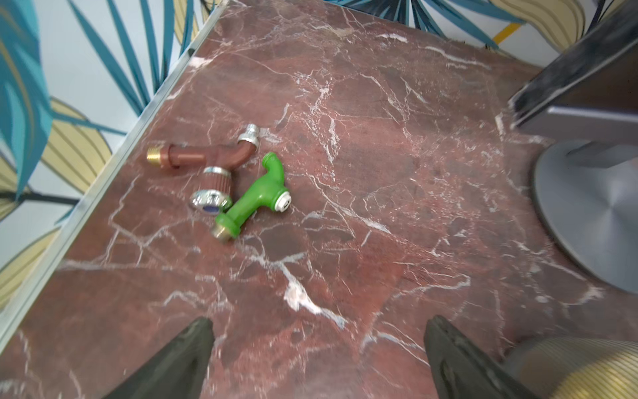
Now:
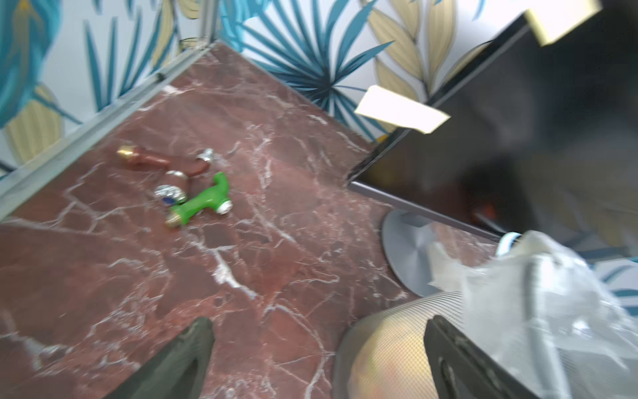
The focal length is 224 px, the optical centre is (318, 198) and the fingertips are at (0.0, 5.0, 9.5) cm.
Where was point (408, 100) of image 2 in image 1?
out of view
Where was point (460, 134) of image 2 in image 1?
out of view
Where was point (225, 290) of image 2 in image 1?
[303, 319]
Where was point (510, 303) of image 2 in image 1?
out of view
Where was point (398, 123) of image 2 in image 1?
out of view
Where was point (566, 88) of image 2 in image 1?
out of view
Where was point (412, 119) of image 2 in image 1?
out of view
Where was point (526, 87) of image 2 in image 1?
out of view
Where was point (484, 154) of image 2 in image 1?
out of view
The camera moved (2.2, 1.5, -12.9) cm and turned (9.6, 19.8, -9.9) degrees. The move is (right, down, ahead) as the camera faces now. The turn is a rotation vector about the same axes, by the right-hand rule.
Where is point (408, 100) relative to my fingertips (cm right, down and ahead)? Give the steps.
Match in image 1: out of view, so can't triangulate
Estimated depth ≈ 15.1 cm
Right of the camera ≈ 6.1 cm
Down from the camera ≈ -6.2 cm
Offset = (right, down, depth) - fingertips = (6.1, -6.2, 15.1) - (0.0, 5.0, 9.5) = (6.1, -11.2, 5.6) cm
Would closing now pinch that exact spot? no
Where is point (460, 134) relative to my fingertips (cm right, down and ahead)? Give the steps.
Match in image 1: out of view, so can't triangulate
Estimated depth ≈ 18.7 cm
Right of the camera ≈ 11.9 cm
Down from the camera ≈ -5.1 cm
Offset = (right, down, depth) - fingertips = (11.9, -5.1, 18.7) - (0.0, 5.0, 9.5) = (11.9, -10.1, 9.2) cm
Would closing now pinch that exact spot? no
